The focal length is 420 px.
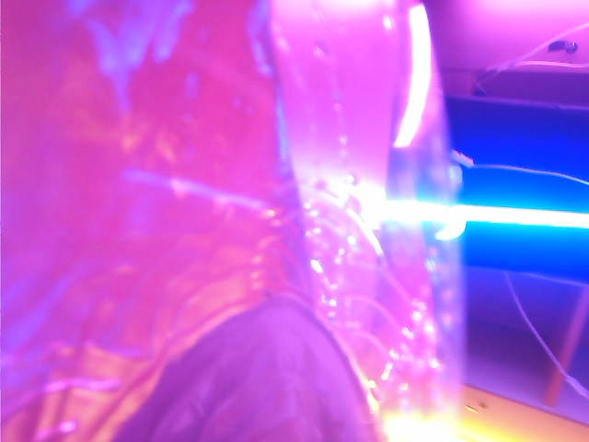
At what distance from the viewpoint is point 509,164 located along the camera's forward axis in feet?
3.303

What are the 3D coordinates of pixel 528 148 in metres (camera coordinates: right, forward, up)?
(0.540, 0.993, 0.167)

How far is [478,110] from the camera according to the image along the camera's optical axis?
3.385 ft

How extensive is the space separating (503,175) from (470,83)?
258 mm

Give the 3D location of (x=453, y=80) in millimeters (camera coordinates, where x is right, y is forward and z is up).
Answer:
(398, 1092, 361)

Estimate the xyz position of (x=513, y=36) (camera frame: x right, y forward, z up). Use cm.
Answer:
(51.6, 101.7, 44.3)

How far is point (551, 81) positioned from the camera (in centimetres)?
101.0

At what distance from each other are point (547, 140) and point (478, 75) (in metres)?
0.235

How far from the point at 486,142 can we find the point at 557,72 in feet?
0.751

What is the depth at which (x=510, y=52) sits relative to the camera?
3.372 ft

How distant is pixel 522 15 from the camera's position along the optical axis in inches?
39.23

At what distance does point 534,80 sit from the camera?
3.361 feet

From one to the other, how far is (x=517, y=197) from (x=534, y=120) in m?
0.185

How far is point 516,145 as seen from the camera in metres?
1.002

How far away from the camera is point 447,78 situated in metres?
1.095

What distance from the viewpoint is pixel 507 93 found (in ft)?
3.455
